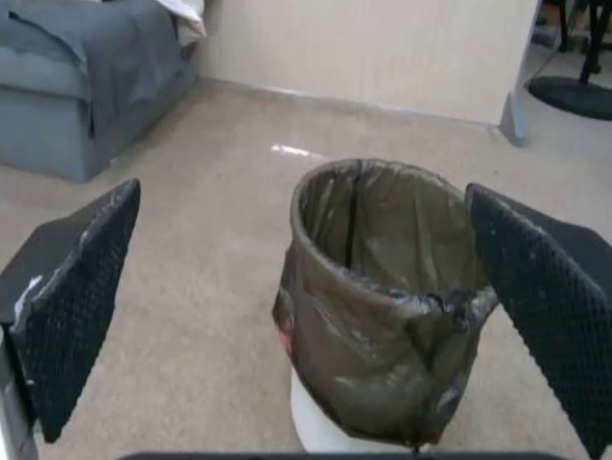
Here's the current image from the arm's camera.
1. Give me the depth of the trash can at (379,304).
35.5 cm
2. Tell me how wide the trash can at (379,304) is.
23.6 cm
